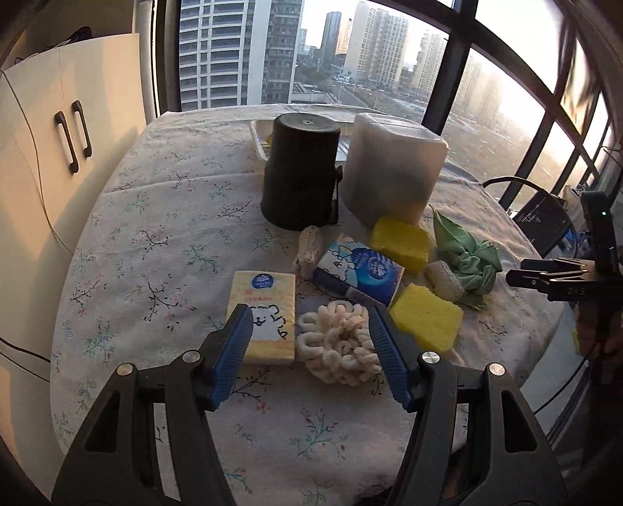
* **nearer to lens (pixel column 272, row 421 / pixel column 132, row 192):** Pixel column 272, row 421
* **less depth (pixel column 337, row 61 vs pixel column 485, row 352):** Pixel column 485, row 352
* **camera proximity pixel column 169, row 87 vs the cream looped scrunchie at column 338, row 346:** The cream looped scrunchie at column 338, row 346
* **pixel column 424, row 144 range from camera:** 22.4 cm
* **pixel column 330, row 95 depth:** 85.6 cm
